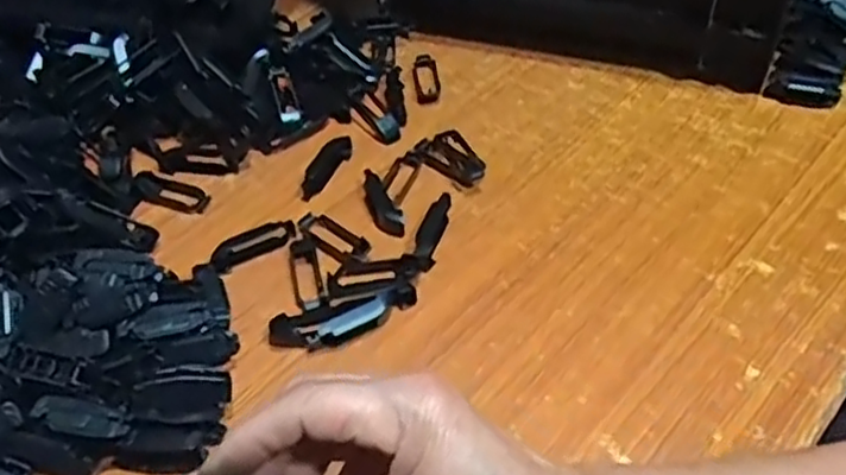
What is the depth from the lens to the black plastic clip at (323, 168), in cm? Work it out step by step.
Edge pixels: (351, 139), (301, 197)
True size parallel to the image plane ≈ 5.3 cm
Size in pixels = √((351 - 301)² + (197 - 139)²) = 77 px
Focal length ≈ 800 px
Depth = focal length × true size / size in pixels = 800 × 5.3 / 77 = 55.1 cm
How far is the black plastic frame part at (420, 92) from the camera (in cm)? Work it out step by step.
Edge pixels: (421, 54), (431, 103)
True size parallel to the image plane ≈ 3.9 cm
Size in pixels = √((431 - 421)² + (103 - 54)²) = 50 px
Depth = focal length × true size / size in pixels = 800 × 3.9 / 50 = 62.4 cm
